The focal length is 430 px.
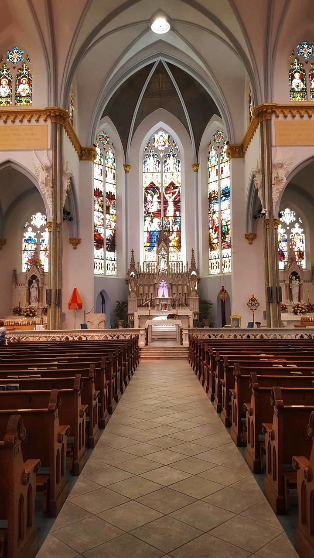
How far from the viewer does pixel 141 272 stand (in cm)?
2644

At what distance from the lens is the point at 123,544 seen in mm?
3213

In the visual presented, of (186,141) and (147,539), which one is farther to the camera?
(186,141)

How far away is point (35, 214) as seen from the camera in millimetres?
25406

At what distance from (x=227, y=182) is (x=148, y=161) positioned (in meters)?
5.88

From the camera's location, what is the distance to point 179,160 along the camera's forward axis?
95.1 ft

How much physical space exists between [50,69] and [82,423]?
57.9 feet

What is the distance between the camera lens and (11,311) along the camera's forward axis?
24000 mm

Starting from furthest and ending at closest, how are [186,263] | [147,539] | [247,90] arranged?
[186,263] → [247,90] → [147,539]

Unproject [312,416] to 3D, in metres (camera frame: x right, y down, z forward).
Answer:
(1.07, 0.94, 2.98)

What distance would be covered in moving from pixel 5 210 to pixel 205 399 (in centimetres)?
2020

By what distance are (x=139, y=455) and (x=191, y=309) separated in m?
20.5

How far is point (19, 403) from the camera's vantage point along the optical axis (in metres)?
4.25

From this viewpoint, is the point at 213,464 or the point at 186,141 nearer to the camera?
the point at 213,464

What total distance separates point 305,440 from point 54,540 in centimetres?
222

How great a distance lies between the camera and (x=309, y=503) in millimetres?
2955

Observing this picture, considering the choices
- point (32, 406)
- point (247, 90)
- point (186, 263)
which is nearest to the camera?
point (32, 406)

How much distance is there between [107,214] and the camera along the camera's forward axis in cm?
2692

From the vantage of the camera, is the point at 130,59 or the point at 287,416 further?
the point at 130,59

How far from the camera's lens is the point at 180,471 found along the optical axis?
15.1ft

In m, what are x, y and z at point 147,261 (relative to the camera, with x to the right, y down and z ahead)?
(-0.63, -1.11, 27.84)

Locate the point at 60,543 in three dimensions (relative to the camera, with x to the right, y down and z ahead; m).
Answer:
(-0.72, 1.98, 3.24)

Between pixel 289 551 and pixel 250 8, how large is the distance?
20.2 m
